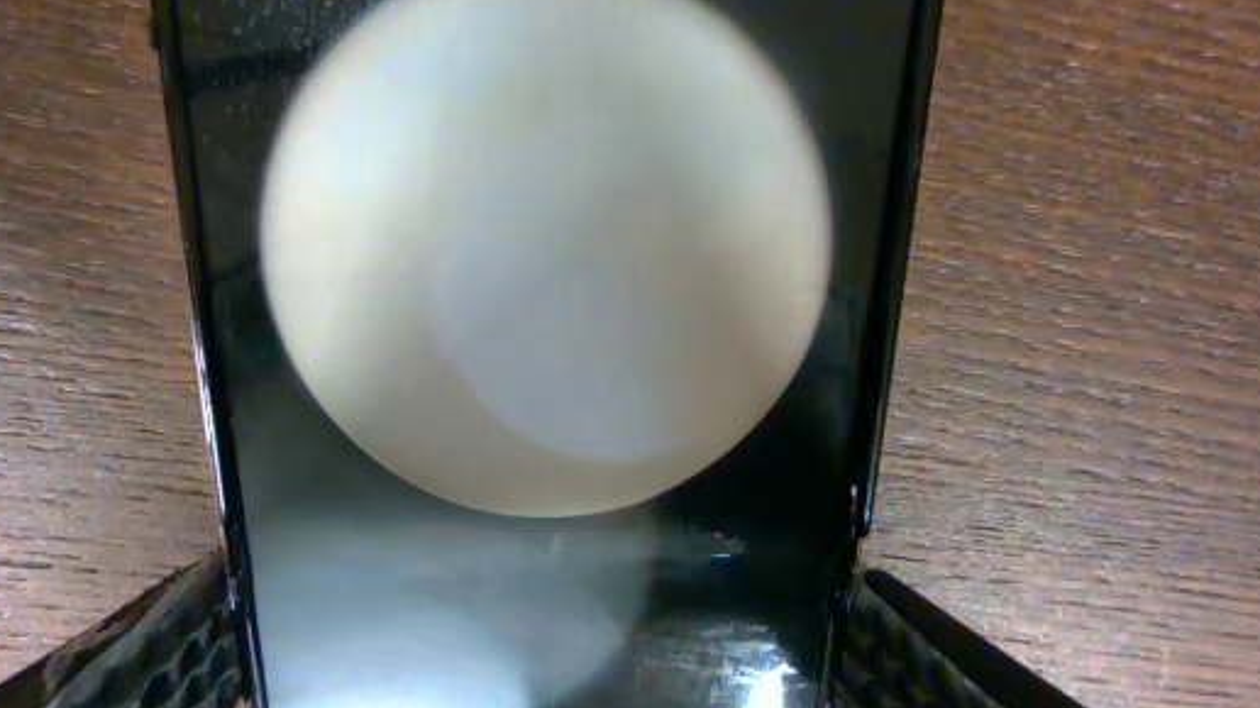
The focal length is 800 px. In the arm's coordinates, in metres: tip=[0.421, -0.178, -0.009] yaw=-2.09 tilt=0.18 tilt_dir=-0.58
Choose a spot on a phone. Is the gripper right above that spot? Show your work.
Phone: at (621, 631)
Where the gripper would land: (547, 611)
Error right in the image ≈ 0.008 m
Error up in the image ≈ 0.002 m
Image right, in the arm's axes = (cos(yaw), sin(yaw)) = (cos(-2.09), sin(-2.09)) = (-0.496, -0.868)
Image up, in the arm's axes = (-sin(yaw), cos(yaw)) = (0.868, -0.496)
Move = error right × image right + error up × image up = 0.008 × (-0.496, -0.868) + 0.002 × (0.868, -0.496) = (-0.002, -0.008) m
New position = tip + move = (0.421, -0.178) + (-0.002, -0.008) = (0.419, -0.186) m
Length of the move = √((-0.002)² + (-0.008)²) = 0.008 m
Lined up (within 0.02 m)? 0.008 < 0.02, so yes
